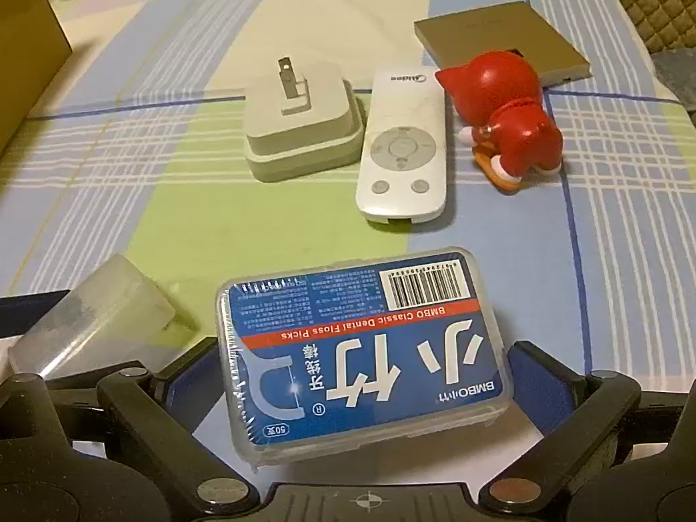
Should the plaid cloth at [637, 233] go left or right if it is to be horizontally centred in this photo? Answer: Left.
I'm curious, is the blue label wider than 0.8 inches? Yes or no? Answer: Yes.
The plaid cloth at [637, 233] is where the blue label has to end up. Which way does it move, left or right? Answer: Right.
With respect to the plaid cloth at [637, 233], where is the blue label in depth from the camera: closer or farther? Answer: Closer.
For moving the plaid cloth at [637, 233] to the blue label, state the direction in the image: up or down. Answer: Down.
